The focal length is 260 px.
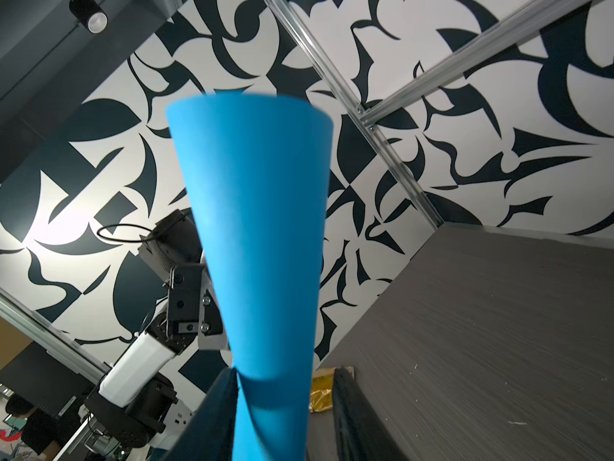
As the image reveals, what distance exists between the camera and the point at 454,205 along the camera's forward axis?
790 mm

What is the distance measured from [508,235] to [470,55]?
1.363ft

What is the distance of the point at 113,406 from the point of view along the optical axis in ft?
1.291

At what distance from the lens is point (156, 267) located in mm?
291

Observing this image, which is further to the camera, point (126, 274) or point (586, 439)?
point (126, 274)

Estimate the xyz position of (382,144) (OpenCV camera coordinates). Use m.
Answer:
(0.224, -0.241, 0.797)

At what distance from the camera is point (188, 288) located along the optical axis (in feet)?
0.670

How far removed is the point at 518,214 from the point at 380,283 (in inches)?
15.74

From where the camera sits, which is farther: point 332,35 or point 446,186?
point 446,186

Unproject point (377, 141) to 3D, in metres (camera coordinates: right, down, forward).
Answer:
(0.207, -0.248, 0.793)

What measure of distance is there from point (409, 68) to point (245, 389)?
64.7 centimetres

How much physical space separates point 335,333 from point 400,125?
619mm

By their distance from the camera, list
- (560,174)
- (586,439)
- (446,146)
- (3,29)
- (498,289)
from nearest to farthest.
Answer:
(586,439) → (560,174) → (498,289) → (446,146) → (3,29)

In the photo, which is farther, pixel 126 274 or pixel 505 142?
pixel 126 274

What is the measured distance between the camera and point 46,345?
621mm

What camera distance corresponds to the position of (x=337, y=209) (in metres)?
0.809

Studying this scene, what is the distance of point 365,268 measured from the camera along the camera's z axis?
2.821ft

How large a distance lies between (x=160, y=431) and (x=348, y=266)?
608 millimetres

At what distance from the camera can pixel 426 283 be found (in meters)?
0.720

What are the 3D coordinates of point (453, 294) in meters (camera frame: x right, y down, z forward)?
(0.346, 0.143, 0.639)

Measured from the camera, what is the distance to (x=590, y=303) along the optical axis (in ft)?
1.474

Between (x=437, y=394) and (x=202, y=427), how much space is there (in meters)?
0.574

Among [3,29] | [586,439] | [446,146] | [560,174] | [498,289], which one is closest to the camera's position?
[586,439]
